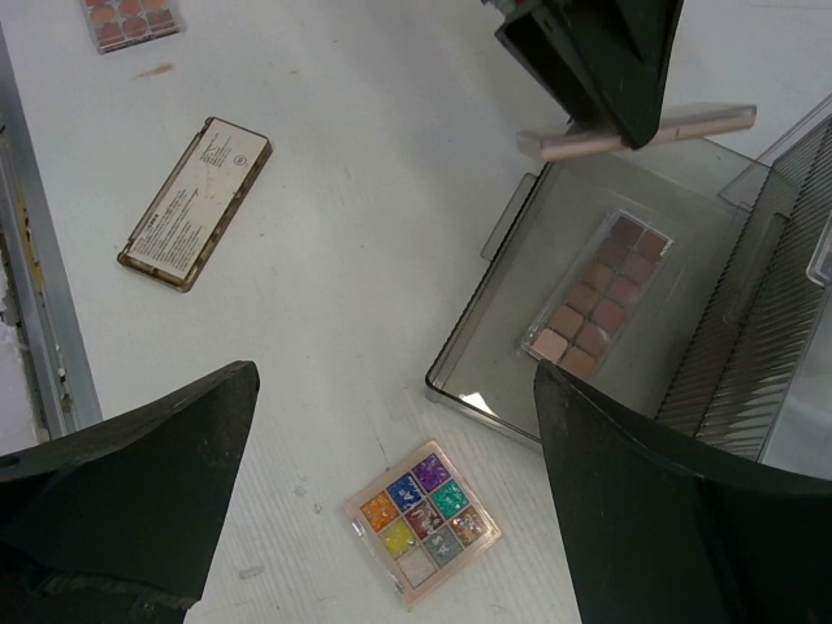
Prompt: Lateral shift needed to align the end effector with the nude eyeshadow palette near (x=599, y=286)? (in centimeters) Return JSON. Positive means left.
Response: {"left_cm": -13.2}

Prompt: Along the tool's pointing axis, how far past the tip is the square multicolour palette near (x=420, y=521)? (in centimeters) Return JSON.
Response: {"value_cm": 1.7}

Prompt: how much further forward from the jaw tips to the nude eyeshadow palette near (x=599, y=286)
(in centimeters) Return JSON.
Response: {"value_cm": 15.9}

